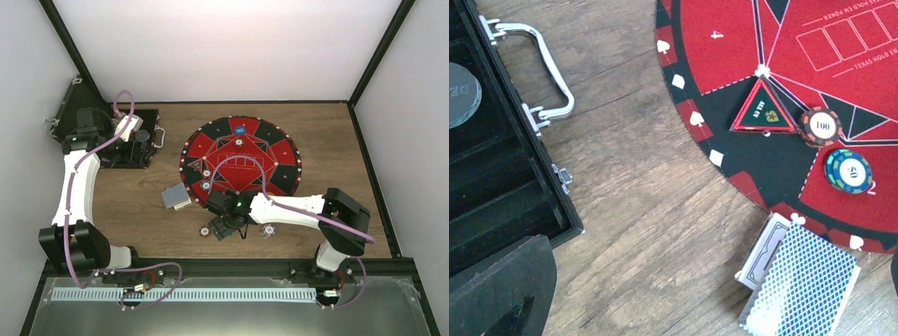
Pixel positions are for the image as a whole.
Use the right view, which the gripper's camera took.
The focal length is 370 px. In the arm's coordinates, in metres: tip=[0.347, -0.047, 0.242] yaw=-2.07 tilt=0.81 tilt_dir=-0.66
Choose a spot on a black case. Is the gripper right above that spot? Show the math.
Black case: pixel (474, 177)
Going straight down, the gripper lands at: (679, 260)
Offset right in the image ≈ -0.168 m
Offset up in the image ≈ 0.063 m
Image right, in the arm's axes = (cos(yaw), sin(yaw)) = (cos(-2.07), sin(-2.07)) = (-0.479, -0.878)
Image up, in the arm's axes = (-sin(yaw), cos(yaw)) = (0.878, -0.479)
Move = offset right × image right + offset up × image up = -0.168 × (-0.479, -0.878) + 0.063 × (0.878, -0.479) = (0.136, 0.117) m
New position = tip + move = (0.347, -0.047) + (0.136, 0.117) = (0.483, 0.070) m
Length of the move = √(0.136² + 0.117²) = 0.179 m
Lined up (within 0.02 m)? 0.179 ≥ 0.02, so no
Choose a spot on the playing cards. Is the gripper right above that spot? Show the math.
Playing cards: pixel (798, 282)
Going straight down, the gripper lands at: (679, 260)
Offset right in the image ≈ 0.090 m
Offset up in the image ≈ -0.018 m
Image right, in the arm's axes = (cos(yaw), sin(yaw)) = (cos(-2.07), sin(-2.07)) = (-0.479, -0.878)
Image up, in the arm's axes = (-sin(yaw), cos(yaw)) = (0.878, -0.479)
Move = offset right × image right + offset up × image up = 0.090 × (-0.479, -0.878) + (-0.018) × (0.878, -0.479) = (-0.059, -0.070) m
New position = tip + move = (0.347, -0.047) + (-0.059, -0.070) = (0.288, -0.117) m
Length of the move = √((-0.059)² + (-0.070)²) = 0.092 m
Lined up (within 0.02 m)? 0.092 ≥ 0.02, so no
